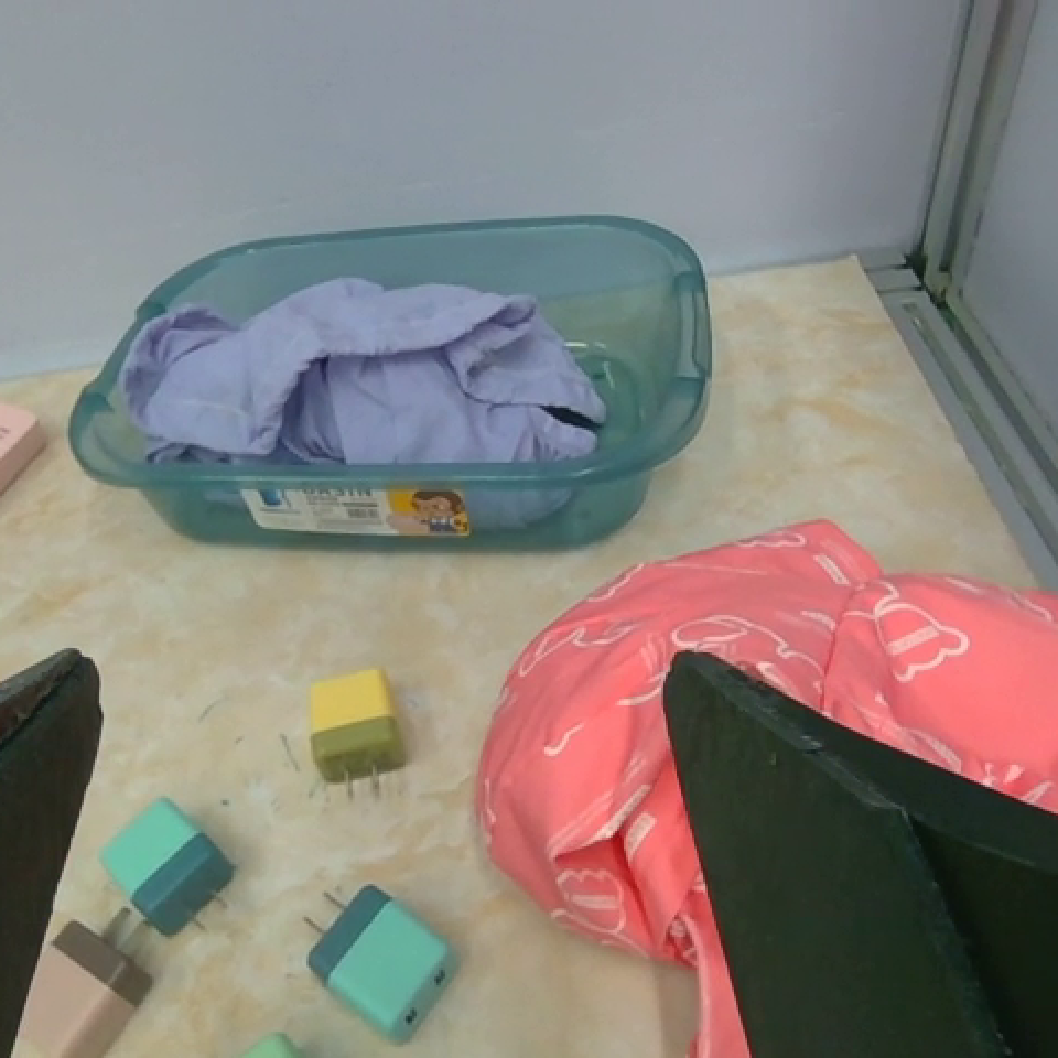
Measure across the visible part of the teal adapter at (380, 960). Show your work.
True size ≈ 4.9 cm
Endpoints: (332, 922), (432, 1002)
Size in pixels = √((432 − 332)² + (1002 − 922)²) = 128 px
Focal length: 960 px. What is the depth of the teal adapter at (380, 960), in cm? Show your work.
Depth = focal length × true size / size in pixels = 960 × 4.9 / 128 = 36.8 cm
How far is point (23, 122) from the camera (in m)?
0.66
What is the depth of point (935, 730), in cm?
32.5
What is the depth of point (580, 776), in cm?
33.6
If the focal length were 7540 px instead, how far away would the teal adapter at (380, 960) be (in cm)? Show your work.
Depth = focal length × true size / size in pixels = 7540 × 4.9 / 128 = 288.6 cm
